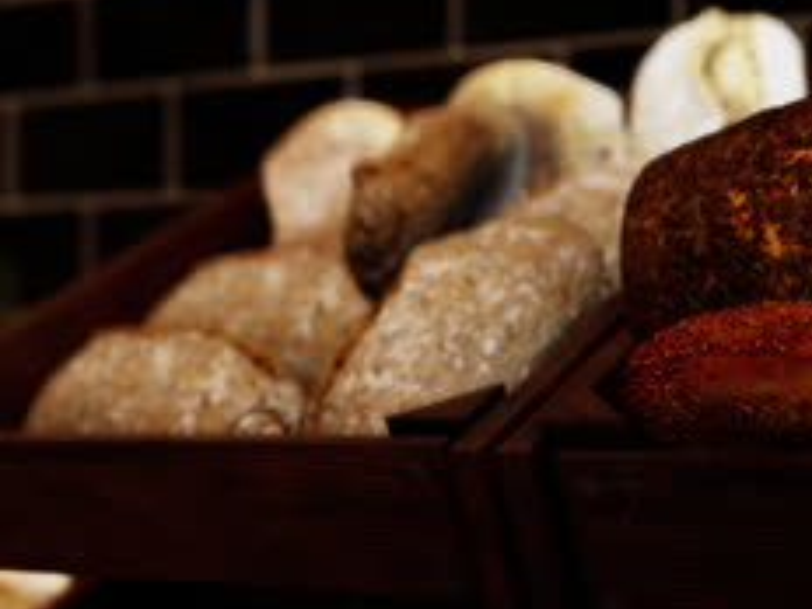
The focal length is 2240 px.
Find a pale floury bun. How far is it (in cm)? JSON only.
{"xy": [551, 113], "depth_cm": 102.1}
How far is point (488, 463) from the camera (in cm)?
72.5
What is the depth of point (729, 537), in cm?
69.7
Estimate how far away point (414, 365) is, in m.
0.818
